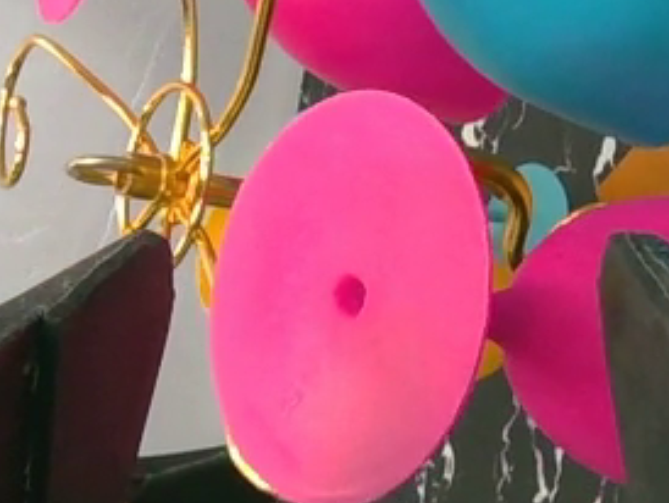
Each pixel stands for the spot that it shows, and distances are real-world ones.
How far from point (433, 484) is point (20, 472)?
0.584 meters

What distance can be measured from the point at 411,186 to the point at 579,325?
0.064 m

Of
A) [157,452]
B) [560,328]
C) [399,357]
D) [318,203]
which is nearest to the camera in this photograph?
[399,357]

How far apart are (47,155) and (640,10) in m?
0.634

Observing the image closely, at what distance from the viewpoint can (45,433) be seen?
10.3cm

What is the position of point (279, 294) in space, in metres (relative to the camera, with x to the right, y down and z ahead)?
(-0.010, 0.008, 0.192)

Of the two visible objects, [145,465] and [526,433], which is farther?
[526,433]

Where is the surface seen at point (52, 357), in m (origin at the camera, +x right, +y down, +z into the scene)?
(-0.029, 0.011, 0.104)

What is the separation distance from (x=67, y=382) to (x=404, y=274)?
71mm

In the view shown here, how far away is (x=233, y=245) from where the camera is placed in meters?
0.204

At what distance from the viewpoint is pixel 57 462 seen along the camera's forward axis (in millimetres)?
107

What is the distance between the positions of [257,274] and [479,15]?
105 millimetres

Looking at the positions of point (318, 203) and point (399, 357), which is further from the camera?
point (318, 203)

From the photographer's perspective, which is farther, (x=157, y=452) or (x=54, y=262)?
(x=157, y=452)

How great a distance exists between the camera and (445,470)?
64.7 centimetres

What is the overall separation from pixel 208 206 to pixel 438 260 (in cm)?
13.1

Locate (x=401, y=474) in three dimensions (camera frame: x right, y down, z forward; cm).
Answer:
(1.1, 3.5, 15.7)

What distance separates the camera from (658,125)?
28.1cm

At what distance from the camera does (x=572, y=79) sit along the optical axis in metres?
0.265

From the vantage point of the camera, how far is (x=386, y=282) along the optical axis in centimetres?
16.9

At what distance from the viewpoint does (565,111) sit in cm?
28.2

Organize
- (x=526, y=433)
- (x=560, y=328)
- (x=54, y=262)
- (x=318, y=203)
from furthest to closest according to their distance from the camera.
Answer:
1. (x=54, y=262)
2. (x=526, y=433)
3. (x=560, y=328)
4. (x=318, y=203)

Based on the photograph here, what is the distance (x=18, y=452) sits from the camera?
0.316 ft
